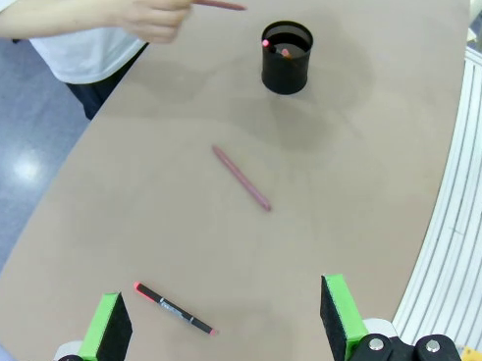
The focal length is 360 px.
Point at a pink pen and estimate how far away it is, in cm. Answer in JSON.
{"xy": [241, 177], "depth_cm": 55.7}
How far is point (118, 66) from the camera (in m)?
0.822
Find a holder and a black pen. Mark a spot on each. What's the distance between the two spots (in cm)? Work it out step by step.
Holder: at (286, 55), depth: about 55.7 cm
Black pen: at (175, 309), depth: about 49.7 cm
Gap across the image: about 43.7 cm
Depth gap = 55.7 - 49.7 = 6.0 cm
Total distance = sqrt(gap across the image^2 + depth gap^2) = sqrt(43.7^2 + 6.0^2) = 44.1 cm
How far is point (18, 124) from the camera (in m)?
1.863
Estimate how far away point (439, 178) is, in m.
0.520
